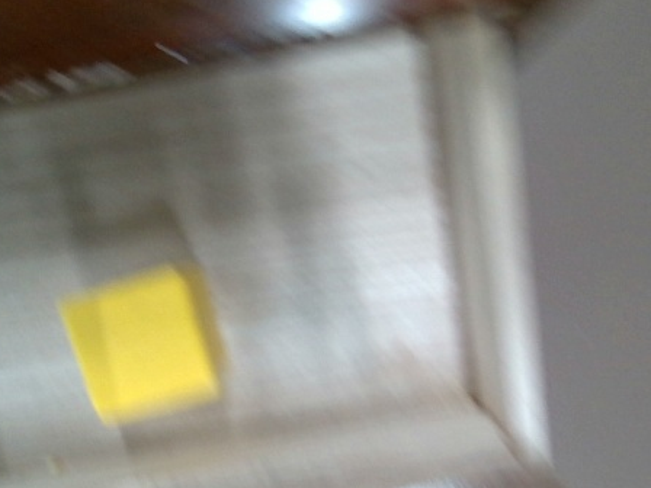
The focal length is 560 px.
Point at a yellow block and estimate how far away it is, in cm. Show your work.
Pixel: (140, 331)
Endpoints: (80, 364), (214, 326)
Size in the image = √((214 - 80)² + (364 - 326)²) = 139 px
Actual size ≈ 6.1 cm
Distance from the camera = focal length · actual size / size in the image = 560 · 6.1 / 139 = 24.6 cm
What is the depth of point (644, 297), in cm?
38.3
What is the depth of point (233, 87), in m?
0.253
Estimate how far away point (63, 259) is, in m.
0.263
